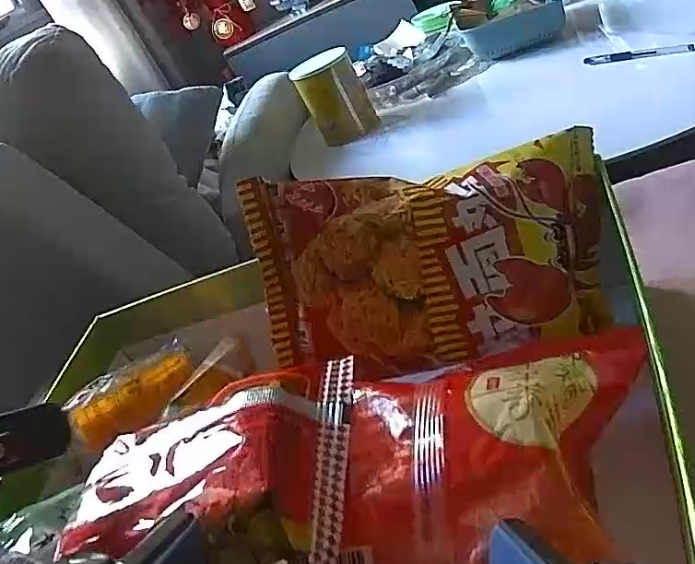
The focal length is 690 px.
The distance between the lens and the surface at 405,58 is 1.02 m.
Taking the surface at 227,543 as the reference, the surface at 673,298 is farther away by 0.11 m.
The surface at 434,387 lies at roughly 0.20 m from the camera.
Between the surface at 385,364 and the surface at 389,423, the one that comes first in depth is the surface at 389,423.
